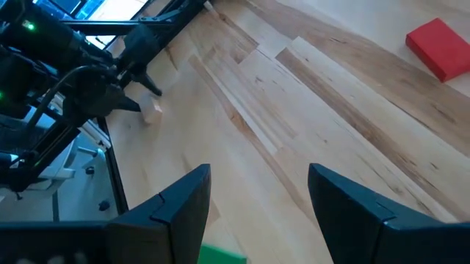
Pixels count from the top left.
am i left of the red block
a) No
b) Yes
=> b)
Advance the TCP 10 inches along its approach direction: would it remain short of the red block?
a) Yes
b) No
=> b)
In its own camera frame, must the tool tip rise or drop to point straight at the red block?
a) down
b) up
=> b)
